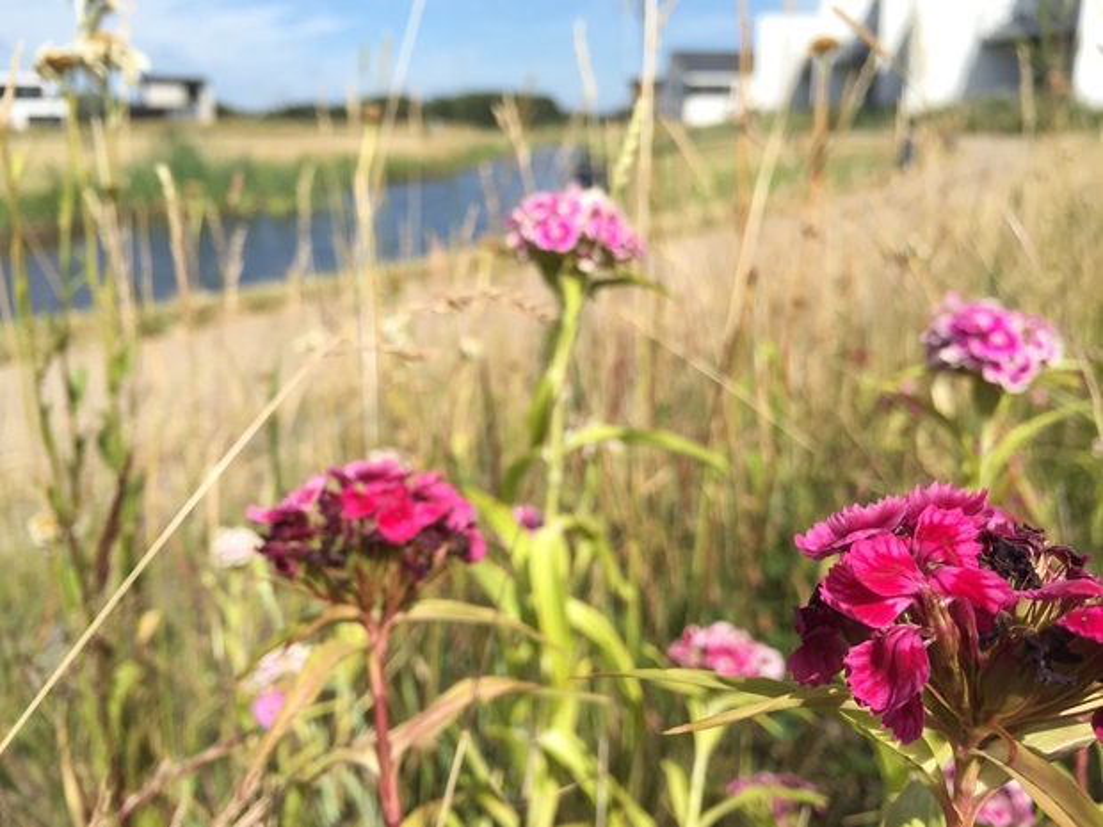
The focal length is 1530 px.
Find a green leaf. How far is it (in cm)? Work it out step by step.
Position in the image: (772, 705)
Opposite edges: (664, 733), (849, 690)
Span in pixels = sqrt((849 - 664)^2 + (733 - 690)^2) = 190 px
True span: about 4.6 cm
Depth = focal length * true span / span in pixels = 1530 * 4.6 / 190 = 37.0 cm
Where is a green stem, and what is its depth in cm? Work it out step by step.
Position in the image: (555, 388)
Opposite edges: (545, 518), (571, 272)
Span in pixels = sqrt((571 - 545)^2 + (518 - 272)^2) = 247 px
True span: about 10.3 cm
Depth = focal length * true span / span in pixels = 1530 * 10.3 / 247 = 63.8 cm
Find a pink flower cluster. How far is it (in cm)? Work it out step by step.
Position in the image: (369, 523)
Opposite edges: (249, 518), (474, 516)
Span in pixels = sqrt((474 - 249)^2 + (518 - 516)^2) = 225 px
True span: about 7.1 cm
Depth = focal length * true span / span in pixels = 1530 * 7.1 / 225 = 48.3 cm
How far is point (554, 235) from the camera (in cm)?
63.6
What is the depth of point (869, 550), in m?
0.36
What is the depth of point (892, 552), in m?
0.36
